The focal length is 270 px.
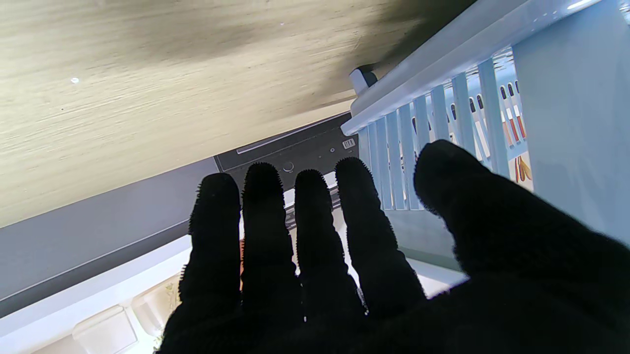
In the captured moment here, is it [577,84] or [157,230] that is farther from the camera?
[157,230]

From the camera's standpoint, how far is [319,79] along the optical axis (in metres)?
0.294

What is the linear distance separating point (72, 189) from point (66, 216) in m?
0.145

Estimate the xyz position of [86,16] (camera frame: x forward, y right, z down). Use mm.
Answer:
(111, -97, -66)

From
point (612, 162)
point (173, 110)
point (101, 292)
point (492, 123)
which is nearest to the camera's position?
point (612, 162)

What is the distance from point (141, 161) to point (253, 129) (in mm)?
145

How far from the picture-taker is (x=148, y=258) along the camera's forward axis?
1.495ft

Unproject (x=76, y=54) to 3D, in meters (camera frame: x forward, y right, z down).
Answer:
(0.127, -0.116, -0.058)

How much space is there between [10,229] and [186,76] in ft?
1.524

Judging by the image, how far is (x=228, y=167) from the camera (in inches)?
19.75

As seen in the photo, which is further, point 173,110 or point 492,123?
point 173,110

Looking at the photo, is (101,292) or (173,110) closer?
(173,110)

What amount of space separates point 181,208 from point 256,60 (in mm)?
385

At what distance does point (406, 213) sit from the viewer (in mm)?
234

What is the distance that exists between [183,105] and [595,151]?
0.267 meters

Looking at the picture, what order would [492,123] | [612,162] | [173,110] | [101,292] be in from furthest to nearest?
1. [101,292]
2. [173,110]
3. [492,123]
4. [612,162]

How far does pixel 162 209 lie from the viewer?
0.483 metres

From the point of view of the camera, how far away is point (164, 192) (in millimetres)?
487

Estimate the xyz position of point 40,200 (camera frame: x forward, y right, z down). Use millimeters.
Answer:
(329, -345, 32)

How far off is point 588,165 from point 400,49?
23.2cm

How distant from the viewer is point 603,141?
0.395 ft

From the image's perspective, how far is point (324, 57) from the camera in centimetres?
24.5

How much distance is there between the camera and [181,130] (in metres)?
0.280
